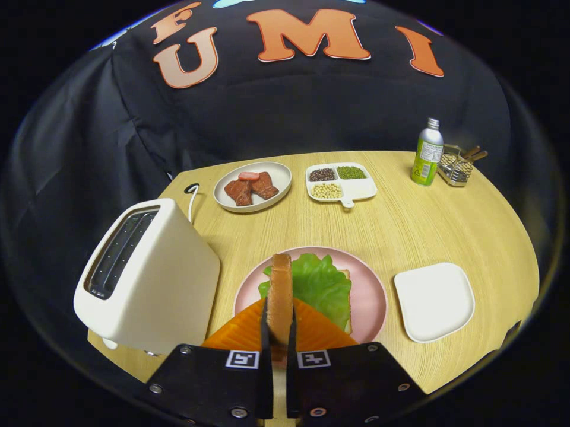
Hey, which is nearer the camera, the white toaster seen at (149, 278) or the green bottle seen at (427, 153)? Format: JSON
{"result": "white toaster"}
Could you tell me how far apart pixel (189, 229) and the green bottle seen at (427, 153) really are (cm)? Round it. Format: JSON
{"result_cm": 52}
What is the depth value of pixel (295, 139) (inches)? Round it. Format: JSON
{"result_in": 28}
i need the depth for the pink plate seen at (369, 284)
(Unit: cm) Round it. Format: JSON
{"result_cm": 24}
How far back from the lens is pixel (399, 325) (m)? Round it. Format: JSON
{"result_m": 0.19}
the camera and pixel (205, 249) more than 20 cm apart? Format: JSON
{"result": true}
